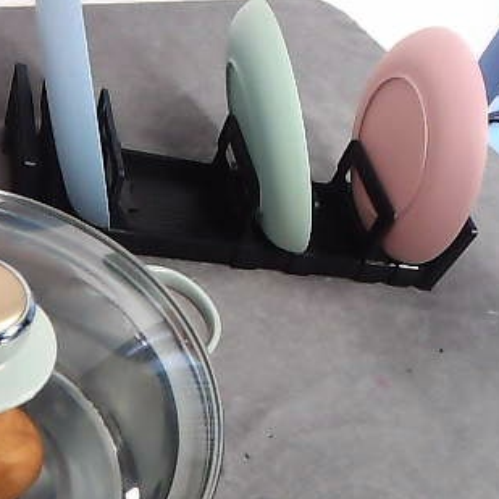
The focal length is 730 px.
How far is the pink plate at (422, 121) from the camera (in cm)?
59.7
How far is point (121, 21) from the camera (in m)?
0.833
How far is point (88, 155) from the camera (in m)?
0.471
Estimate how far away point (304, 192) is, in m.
0.551
